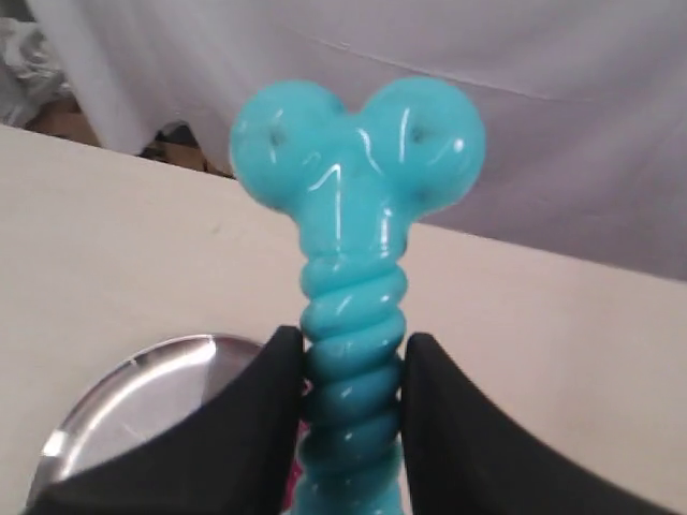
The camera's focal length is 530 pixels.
If I'm looking through this camera, how far away is the turquoise bone at x=353, y=215 in centimetres?

The depth is 11 centimetres.

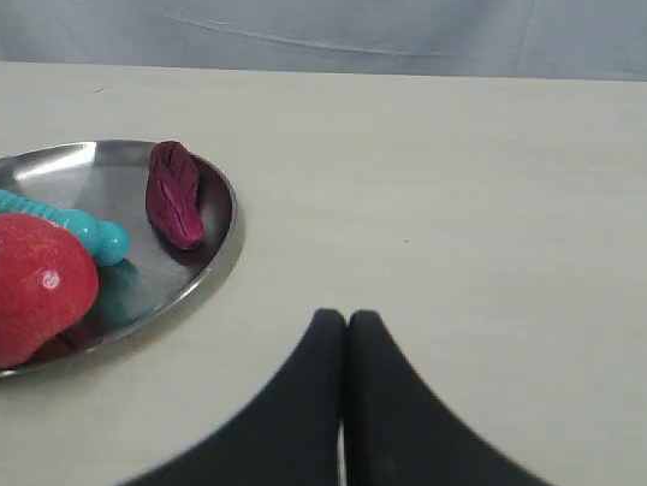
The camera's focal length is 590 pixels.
If I'm looking through this camera, how far away is the bone at x=79, y=226 in centimetres?

The depth is 38 centimetres.

